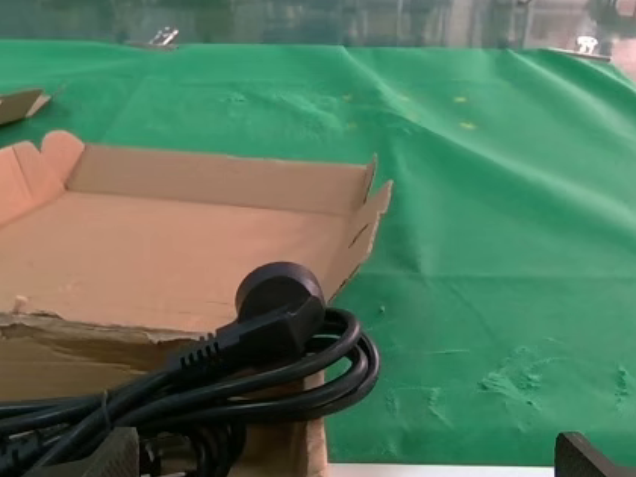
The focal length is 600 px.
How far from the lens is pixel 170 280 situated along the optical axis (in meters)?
0.330

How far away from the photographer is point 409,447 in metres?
0.270

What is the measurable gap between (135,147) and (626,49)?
2872mm

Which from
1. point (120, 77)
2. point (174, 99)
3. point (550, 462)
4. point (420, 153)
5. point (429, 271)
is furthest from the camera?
point (120, 77)

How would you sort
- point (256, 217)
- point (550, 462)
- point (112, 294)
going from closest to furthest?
point (550, 462) < point (112, 294) < point (256, 217)

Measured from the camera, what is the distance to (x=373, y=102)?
22.80 inches

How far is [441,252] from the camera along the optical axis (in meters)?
0.385

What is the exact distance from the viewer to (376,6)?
3340mm

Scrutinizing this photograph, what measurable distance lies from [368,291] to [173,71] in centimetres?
41.6

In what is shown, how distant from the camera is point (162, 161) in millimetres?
465

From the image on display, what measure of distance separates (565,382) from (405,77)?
0.413 meters

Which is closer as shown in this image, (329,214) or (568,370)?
(568,370)

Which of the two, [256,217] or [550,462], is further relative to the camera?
[256,217]

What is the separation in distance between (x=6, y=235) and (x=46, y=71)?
0.353 meters

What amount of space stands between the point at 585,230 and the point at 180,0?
3.597 m

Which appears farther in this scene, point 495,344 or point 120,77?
point 120,77

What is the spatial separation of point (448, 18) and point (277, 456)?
322.1cm

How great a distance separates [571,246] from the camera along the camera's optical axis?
38.6 centimetres

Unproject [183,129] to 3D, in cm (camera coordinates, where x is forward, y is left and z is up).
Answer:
(53.9, 12.2, 10.0)

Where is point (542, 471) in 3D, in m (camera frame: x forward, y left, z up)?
(0.256, -0.096, -0.099)

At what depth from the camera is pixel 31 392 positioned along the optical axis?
0.290 metres

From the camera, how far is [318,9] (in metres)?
3.325

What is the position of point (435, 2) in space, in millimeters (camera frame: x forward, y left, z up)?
(3367, -684, 1378)
